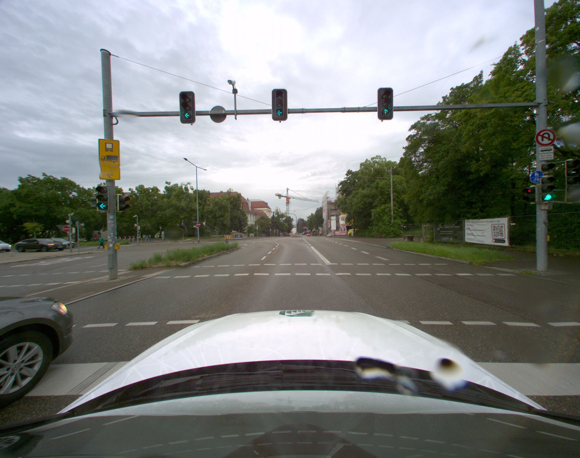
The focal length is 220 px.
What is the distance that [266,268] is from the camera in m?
8.61

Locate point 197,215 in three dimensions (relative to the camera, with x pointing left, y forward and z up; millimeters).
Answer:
(23354, 52659, 2924)

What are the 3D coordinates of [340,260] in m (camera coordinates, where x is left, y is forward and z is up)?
(-2.28, 10.62, -1.60)

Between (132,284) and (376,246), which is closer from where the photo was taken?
(132,284)

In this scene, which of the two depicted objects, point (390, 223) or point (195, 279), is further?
point (390, 223)

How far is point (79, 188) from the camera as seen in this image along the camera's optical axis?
45821mm

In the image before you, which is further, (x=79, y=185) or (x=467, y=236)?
(x=79, y=185)

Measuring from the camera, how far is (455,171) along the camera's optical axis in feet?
50.1

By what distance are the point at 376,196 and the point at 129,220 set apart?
59.0m

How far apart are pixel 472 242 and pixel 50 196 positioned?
63239 millimetres

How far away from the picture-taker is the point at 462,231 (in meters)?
17.1

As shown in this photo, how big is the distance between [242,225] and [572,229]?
5827 cm

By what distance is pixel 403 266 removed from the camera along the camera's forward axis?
890 cm

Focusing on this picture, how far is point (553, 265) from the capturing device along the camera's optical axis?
815cm

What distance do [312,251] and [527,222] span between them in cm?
1480

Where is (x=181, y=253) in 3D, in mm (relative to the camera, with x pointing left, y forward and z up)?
(5722, 11057, -1298)

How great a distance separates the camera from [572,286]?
5737 mm

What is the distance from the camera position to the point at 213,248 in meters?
14.6

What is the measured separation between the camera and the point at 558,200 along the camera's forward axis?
7.46 metres

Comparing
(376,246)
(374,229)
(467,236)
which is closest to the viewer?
(467,236)

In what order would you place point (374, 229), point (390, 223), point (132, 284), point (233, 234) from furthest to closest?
point (233, 234) → point (374, 229) → point (390, 223) → point (132, 284)

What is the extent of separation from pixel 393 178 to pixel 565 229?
28.8 m

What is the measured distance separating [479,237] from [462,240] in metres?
1.57
